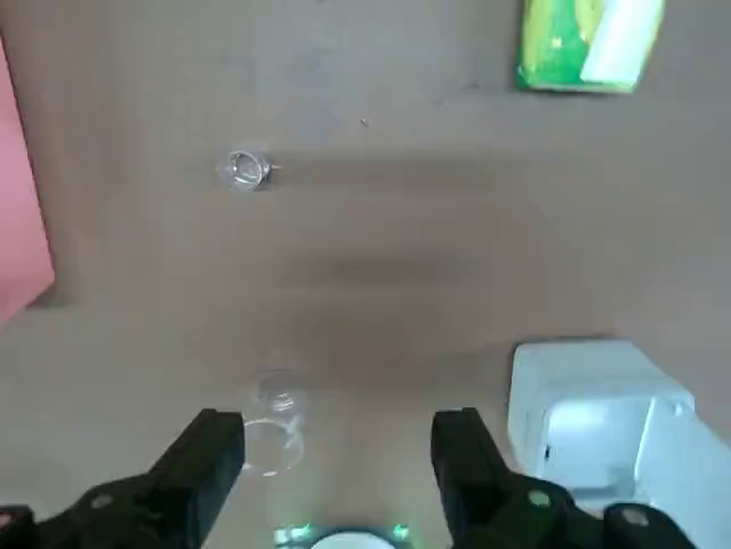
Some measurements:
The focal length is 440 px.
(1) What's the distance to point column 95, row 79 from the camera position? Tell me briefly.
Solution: Looks like 421 millimeters.
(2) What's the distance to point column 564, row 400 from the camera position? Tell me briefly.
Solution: Looks like 425 millimeters.
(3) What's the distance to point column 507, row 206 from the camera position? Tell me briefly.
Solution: Looks like 470 millimeters.
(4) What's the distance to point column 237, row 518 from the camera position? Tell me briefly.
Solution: Looks like 645 millimeters.
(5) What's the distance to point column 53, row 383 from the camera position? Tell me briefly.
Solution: Looks like 553 millimeters.
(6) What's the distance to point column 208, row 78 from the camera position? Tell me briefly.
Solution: Looks like 421 millimeters.
